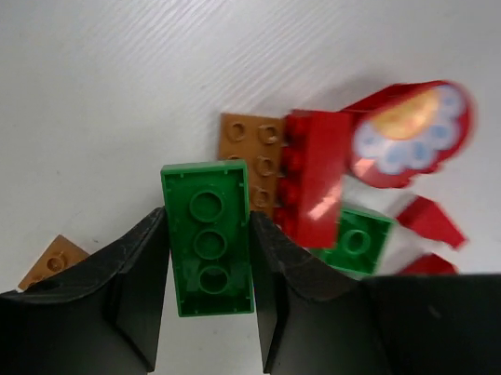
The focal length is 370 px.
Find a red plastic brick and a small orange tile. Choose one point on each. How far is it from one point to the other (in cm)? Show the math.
Red plastic brick: pixel (314, 177), depth ≈ 16.6 cm
Small orange tile: pixel (54, 261), depth ≈ 18.6 cm
Gap across the image ≈ 13.5 cm
Depth gap = 18.6 − 16.6 = 2.0 cm
Distance = √(gap across the image² + depth gap²) = √(13.5² + 2.0²) = 13.6 cm
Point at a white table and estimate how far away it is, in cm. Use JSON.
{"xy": [110, 60], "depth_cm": 17.4}
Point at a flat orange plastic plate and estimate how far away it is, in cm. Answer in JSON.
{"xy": [244, 140], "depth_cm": 18.0}
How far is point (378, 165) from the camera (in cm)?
16.8
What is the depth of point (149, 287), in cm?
10.5
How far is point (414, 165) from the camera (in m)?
0.170
